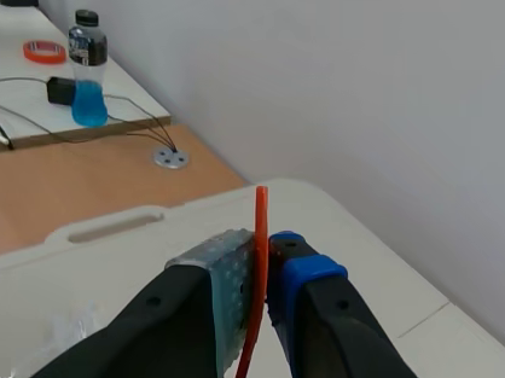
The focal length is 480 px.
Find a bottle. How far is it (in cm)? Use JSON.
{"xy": [87, 39], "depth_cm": 86.7}
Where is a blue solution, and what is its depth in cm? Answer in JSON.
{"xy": [90, 111], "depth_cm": 96.9}
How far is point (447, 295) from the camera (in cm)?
71.8
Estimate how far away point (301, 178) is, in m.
0.870
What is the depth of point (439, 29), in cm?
59.8
